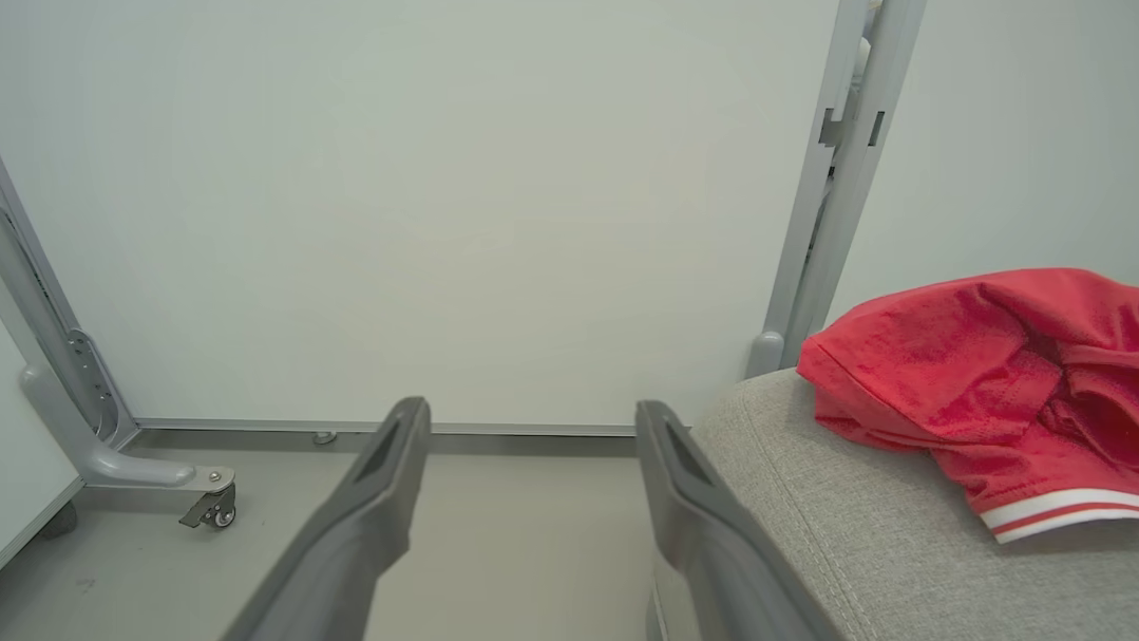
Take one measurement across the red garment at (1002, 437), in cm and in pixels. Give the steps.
Physical size ≈ 12.8 cm
Edge pixels: (983, 276), (1015, 539)
Size in pixels = √((1015 − 983)² + (539 − 276)²) = 265 px
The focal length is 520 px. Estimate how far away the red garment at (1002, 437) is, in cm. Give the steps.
Depth = focal length × physical size / size in pixels = 520 × 12.8 / 265 = 25.1 cm
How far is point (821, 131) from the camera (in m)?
0.55
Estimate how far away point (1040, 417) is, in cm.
24.7
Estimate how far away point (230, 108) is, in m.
0.57
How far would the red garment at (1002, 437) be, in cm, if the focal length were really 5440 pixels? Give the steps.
Depth = focal length × physical size / size in pixels = 5440 × 12.8 / 265 = 262.8 cm
